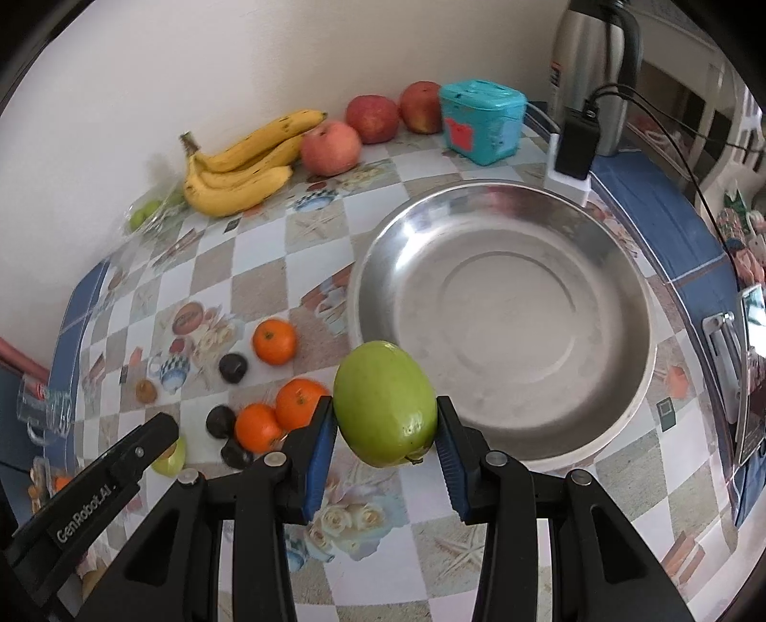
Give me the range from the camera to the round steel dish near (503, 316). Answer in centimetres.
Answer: 21 cm.
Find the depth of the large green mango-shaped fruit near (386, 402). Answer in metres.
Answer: About 0.09 m from the camera.
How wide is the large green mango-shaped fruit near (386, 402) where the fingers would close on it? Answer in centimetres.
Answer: roughly 4 cm
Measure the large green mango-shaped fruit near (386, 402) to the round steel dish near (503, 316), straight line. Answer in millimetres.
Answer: It's about 149 mm.
